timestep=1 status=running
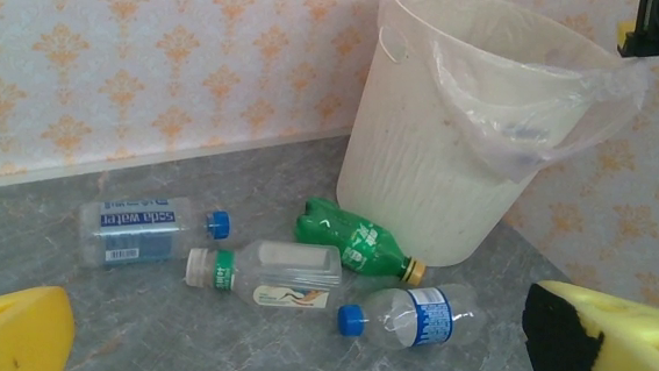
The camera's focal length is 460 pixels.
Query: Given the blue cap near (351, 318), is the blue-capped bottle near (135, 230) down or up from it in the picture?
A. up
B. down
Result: A. up
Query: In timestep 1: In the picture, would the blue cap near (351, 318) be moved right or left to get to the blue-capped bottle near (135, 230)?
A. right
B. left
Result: B. left
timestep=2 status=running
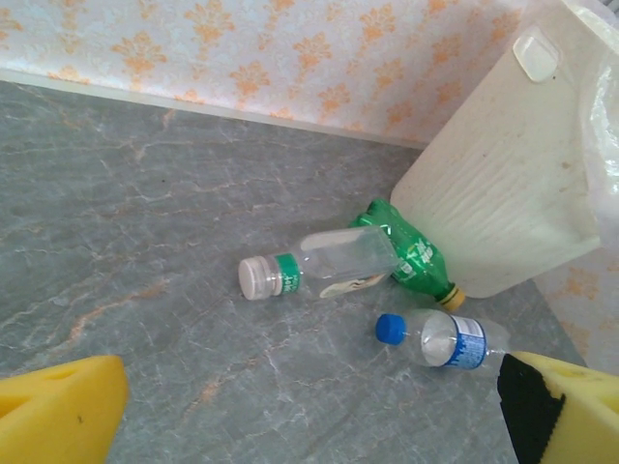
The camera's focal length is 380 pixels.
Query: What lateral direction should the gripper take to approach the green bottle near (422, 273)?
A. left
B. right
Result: B. right
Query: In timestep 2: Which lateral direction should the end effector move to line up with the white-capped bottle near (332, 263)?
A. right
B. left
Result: A. right
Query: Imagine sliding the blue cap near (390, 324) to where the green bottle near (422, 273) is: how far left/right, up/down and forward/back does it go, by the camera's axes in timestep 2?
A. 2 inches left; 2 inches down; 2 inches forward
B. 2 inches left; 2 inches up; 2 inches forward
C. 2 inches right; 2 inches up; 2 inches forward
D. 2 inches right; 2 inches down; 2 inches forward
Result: C. 2 inches right; 2 inches up; 2 inches forward
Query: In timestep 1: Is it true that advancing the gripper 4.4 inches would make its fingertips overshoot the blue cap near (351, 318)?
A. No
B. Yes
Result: A. No
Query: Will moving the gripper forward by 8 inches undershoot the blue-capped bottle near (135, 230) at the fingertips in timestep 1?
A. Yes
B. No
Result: A. Yes
